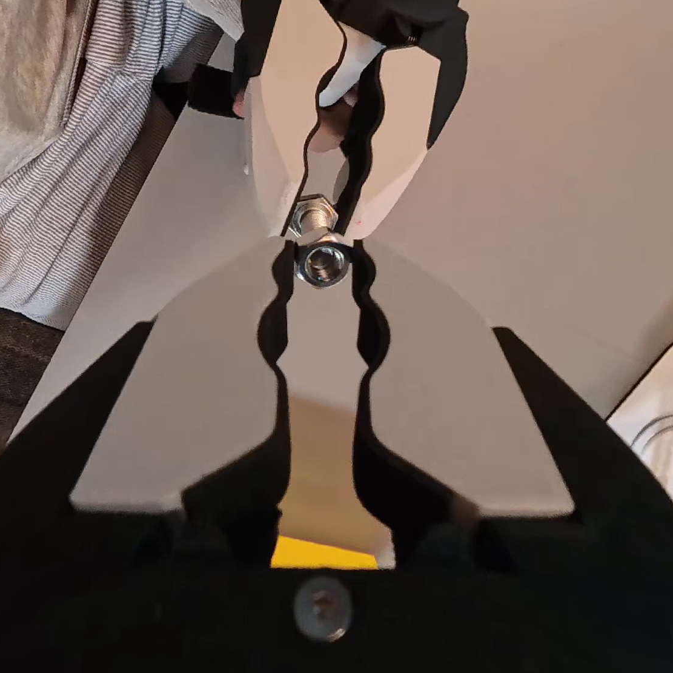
Give an estimate of the distance between the silver hex nut at pixel (320, 265) and the surface at (456, 318).
A. 5.4 inches B. 1.3 inches C. 2.1 inches D. 3.4 inches
-> C
how far past the silver hex nut at pixel (320, 265) is the surface at (128, 267), depth-wise
A. 8.3 inches B. 4.2 inches C. 16.1 inches
-> A
Please compute the straight-line distance between the surface at (325, 453) and the surface at (111, 508).
A. 16.0 inches B. 29.8 inches
-> A
how far away is the surface at (511, 232) from the surface at (625, 77)
A. 3.7 inches B. 5.5 inches
-> B
Distance of the surface at (111, 508) from the lens?
A. 1.4 inches B. 2.6 inches
-> B
depth from camera for the surface at (456, 318)
A. 3.9 inches B. 1.7 inches C. 1.1 inches D. 2.6 inches
-> A
